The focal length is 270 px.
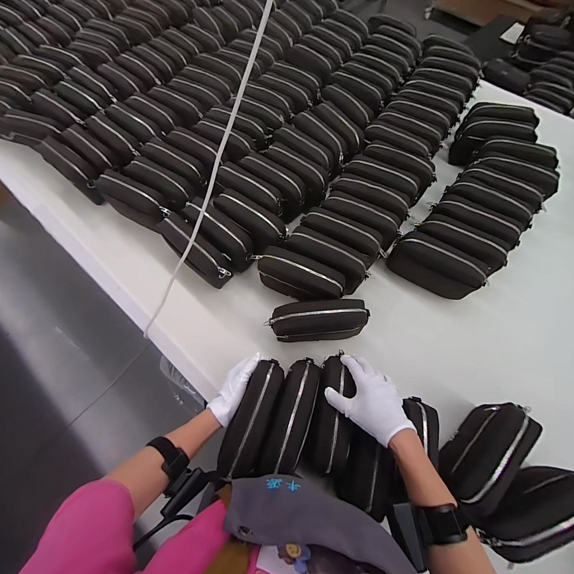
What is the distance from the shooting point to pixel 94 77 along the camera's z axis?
819 mm

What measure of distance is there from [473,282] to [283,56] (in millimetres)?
898

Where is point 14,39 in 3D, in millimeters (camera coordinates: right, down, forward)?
(-907, -825, 901)

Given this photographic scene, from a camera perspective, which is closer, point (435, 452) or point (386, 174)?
point (435, 452)

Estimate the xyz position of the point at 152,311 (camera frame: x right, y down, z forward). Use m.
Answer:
(-0.316, 0.056, 0.635)

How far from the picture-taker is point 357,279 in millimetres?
585

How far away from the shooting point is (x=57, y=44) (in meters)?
0.907

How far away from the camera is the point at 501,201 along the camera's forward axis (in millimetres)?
617

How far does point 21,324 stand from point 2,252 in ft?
1.450

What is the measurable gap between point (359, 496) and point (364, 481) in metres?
0.025

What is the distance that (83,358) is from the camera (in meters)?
1.378

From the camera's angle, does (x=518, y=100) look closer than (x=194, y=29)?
Yes

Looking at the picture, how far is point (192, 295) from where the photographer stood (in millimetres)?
666

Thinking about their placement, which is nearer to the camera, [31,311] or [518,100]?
[518,100]

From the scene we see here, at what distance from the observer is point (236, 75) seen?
828 mm

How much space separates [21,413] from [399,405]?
1.892 meters

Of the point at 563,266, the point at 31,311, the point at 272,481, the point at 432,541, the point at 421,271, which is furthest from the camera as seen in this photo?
the point at 31,311

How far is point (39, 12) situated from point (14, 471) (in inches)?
76.83

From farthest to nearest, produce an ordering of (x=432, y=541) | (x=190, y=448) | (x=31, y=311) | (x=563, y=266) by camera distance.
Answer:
(x=31, y=311)
(x=563, y=266)
(x=190, y=448)
(x=432, y=541)

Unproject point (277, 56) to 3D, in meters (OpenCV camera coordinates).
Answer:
(-0.030, -0.746, 0.874)

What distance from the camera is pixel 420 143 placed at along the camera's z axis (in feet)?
2.366

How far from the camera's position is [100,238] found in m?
0.729

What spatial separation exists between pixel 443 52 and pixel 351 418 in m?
1.140
